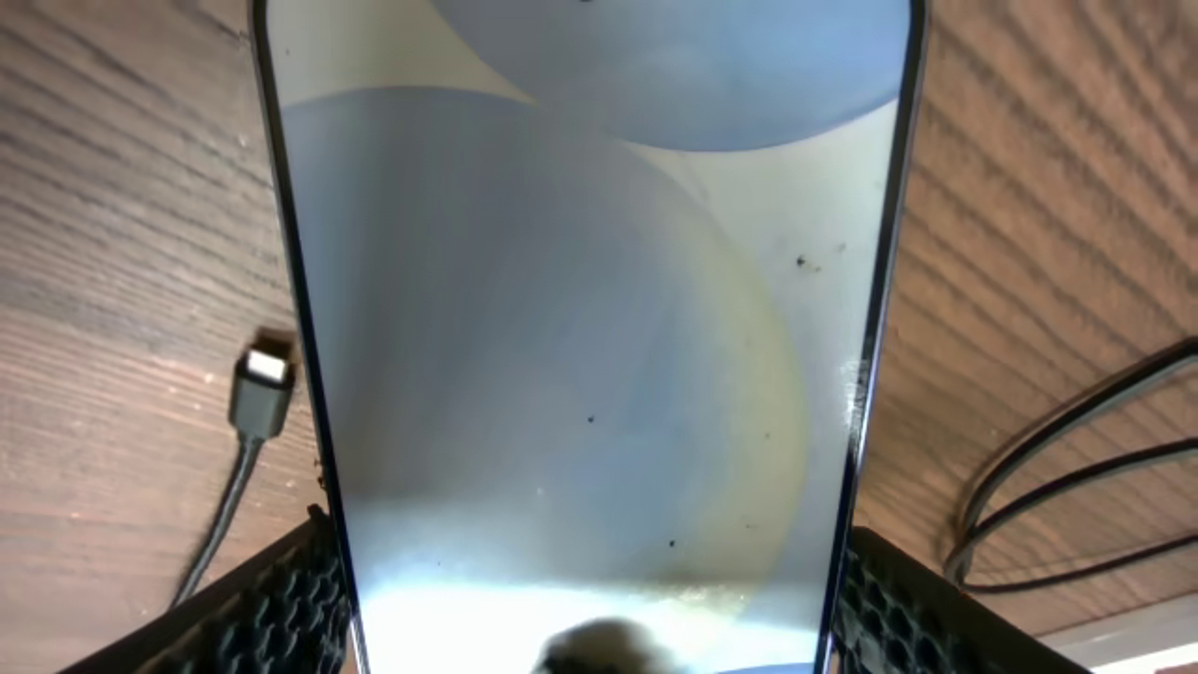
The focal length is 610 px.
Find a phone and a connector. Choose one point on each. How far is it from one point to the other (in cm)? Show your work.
Phone: pixel (581, 319), depth ≈ 7.7 cm
Connector: pixel (261, 394), depth ≈ 13.3 cm
Difference in the image plane ≈ 7.3 cm
Depth difference = 13.3 - 7.7 = 5.6 cm
Distance = sqrt(difference in the image plane^2 + depth difference^2) = sqrt(7.3^2 + 5.6^2) = 9.2 cm
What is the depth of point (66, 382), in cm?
13.1
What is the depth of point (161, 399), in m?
0.14
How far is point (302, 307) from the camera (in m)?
0.08
